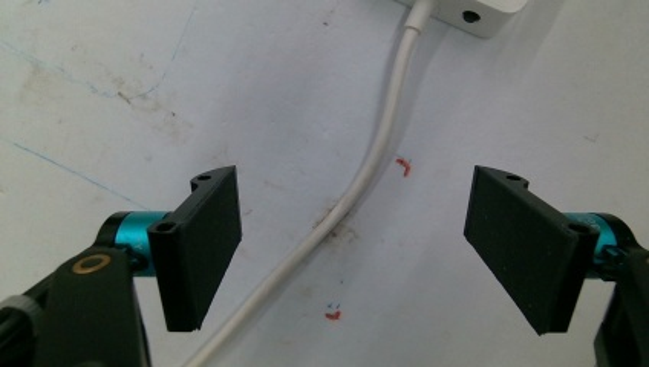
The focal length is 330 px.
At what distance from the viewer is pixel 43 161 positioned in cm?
20.9

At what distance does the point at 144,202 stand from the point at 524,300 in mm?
203

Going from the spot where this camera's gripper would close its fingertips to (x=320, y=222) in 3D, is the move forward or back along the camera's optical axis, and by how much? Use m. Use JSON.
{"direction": "forward", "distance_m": 0.083}

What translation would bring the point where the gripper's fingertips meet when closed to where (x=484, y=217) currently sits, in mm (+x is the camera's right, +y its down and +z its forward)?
(42, 4, -6)

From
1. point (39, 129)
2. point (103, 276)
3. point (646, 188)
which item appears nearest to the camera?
point (103, 276)

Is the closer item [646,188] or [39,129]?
[646,188]

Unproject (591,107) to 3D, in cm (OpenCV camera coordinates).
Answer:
(14.7, -4.2, 18.1)

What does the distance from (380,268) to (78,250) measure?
0.190 metres

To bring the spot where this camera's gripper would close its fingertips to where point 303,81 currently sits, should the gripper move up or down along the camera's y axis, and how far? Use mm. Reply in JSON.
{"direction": "up", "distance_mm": 67}

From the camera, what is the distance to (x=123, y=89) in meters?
0.203

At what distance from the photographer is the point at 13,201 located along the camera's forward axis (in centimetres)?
21.2

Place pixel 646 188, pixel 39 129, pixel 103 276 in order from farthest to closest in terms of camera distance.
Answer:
pixel 39 129 → pixel 646 188 → pixel 103 276

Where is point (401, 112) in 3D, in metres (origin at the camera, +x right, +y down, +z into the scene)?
(0.044, -0.041, 0.190)

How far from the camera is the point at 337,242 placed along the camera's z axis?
0.645 ft

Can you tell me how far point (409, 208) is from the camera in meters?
0.192

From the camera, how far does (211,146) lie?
20.0 cm

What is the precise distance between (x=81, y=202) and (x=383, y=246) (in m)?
0.190

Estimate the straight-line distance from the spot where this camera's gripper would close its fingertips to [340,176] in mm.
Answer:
82

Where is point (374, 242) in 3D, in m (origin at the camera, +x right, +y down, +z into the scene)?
(0.029, 0.034, 0.195)

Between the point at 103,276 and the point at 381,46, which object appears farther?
the point at 381,46

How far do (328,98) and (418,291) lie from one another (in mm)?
124

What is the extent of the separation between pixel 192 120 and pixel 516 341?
0.760 feet

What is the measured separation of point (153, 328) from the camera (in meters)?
0.209

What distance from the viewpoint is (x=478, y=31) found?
17.9 centimetres

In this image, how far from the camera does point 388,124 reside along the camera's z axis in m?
0.185

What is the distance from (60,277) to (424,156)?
0.170 meters
